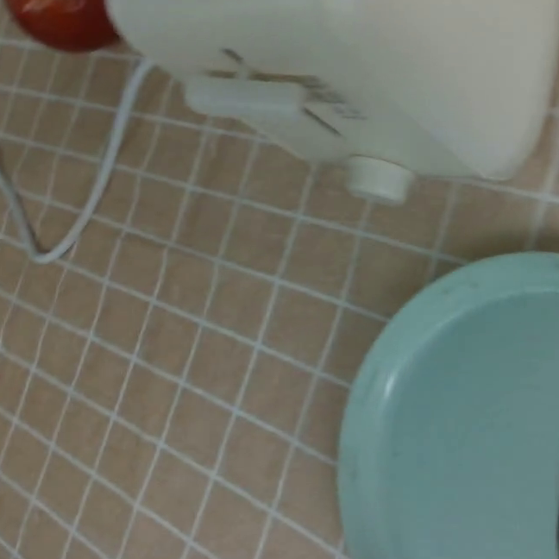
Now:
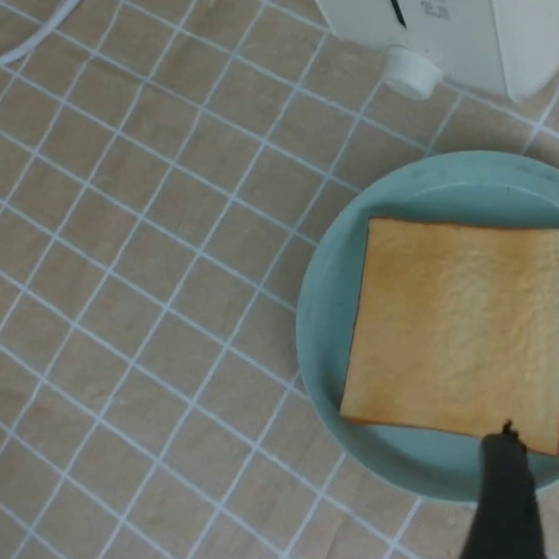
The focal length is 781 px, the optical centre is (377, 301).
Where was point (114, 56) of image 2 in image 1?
[141, 227]
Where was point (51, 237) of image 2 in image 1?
[110, 418]
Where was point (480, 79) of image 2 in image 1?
[447, 170]
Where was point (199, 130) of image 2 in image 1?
[219, 282]
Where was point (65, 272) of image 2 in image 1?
[125, 451]
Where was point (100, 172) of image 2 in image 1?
[143, 344]
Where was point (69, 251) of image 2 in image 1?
[126, 429]
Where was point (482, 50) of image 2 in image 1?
[423, 143]
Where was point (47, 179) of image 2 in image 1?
[102, 360]
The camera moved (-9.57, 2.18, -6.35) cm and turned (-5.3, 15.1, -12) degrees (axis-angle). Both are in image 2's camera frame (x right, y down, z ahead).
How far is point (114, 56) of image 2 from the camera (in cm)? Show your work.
In image 1: (141, 227)
Lens distortion: small
With the camera's turn undone = (141, 227) rotated by (5.3, -15.1, 12) degrees = (-81, 61)
Disparity in x = -81 - 114 = -195 px
Pixels from centre = -81 - 377 = -458 px
Depth = (focal length × move right - pixels from centre × move ahead) / disparity = (781 × (-9.57) - (-458) × (-6.35)) / (-195) = (-7474.17 - 2908.3) / (-195) = -10382.47 / (-195) = 53.2 cm
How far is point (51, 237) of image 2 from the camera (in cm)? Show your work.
In image 1: (110, 418)
Lens distortion: small
With the camera's turn undone = (110, 418) rotated by (5.3, -15.1, 12) degrees = (-159, 267)
Disparity in x = -159 - 51 = -210 px
Pixels from centre = -159 - 377 = -536 px
Depth = (focal length × move right - pixels from centre × move ahead) / disparity = (781 × (-9.57) - (-536) × (-6.35)) / (-210) = (-7474.17 - 3403.6) / (-210) = -10877.77 / (-210) = 51.8 cm
